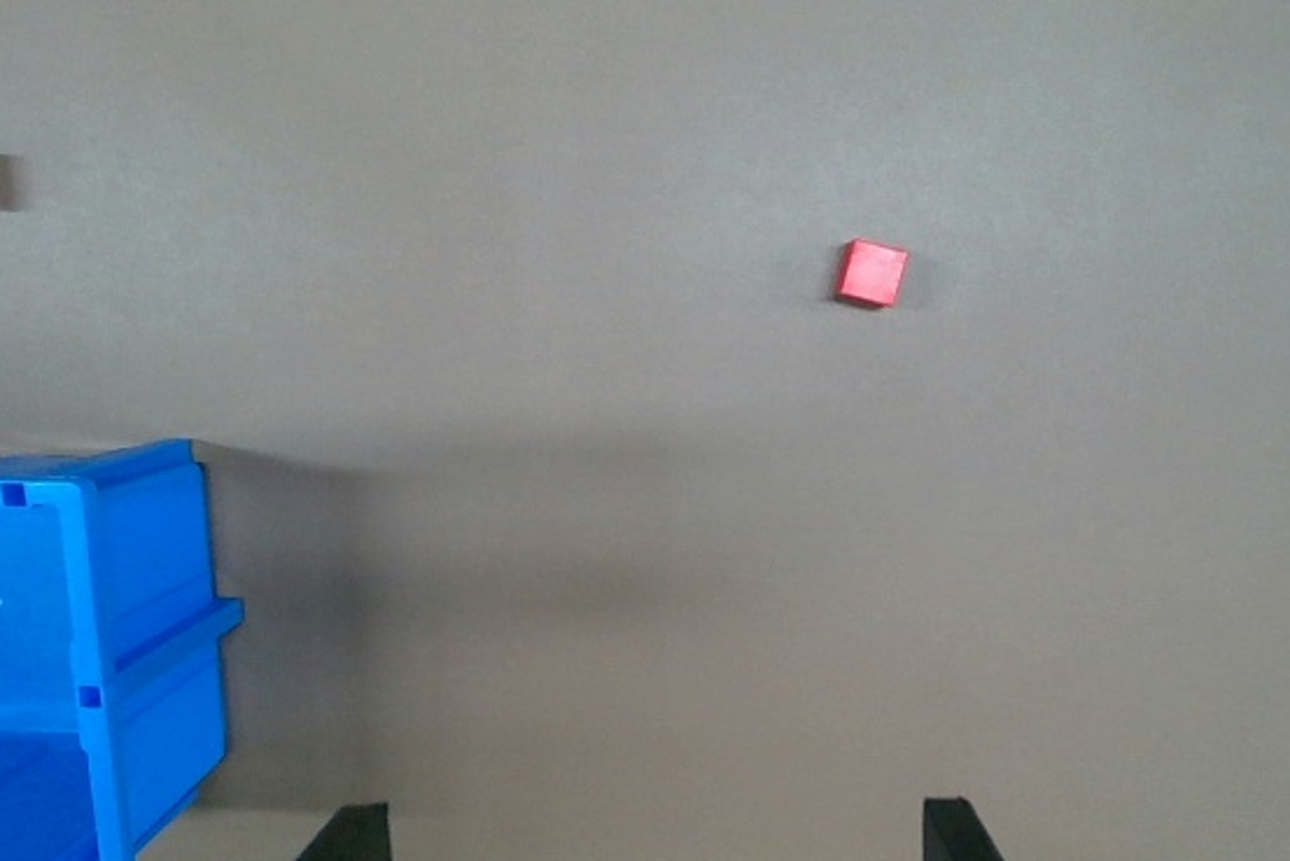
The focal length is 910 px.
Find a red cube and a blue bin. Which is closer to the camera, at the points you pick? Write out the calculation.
Red cube: at (871, 264), depth ≈ 56.3 cm
Blue bin: at (99, 619), depth ≈ 49.3 cm
Comparison: 49.3 < 56.3
Answer: blue bin
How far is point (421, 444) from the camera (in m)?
0.623
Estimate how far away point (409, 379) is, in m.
0.614
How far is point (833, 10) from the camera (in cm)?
56.2
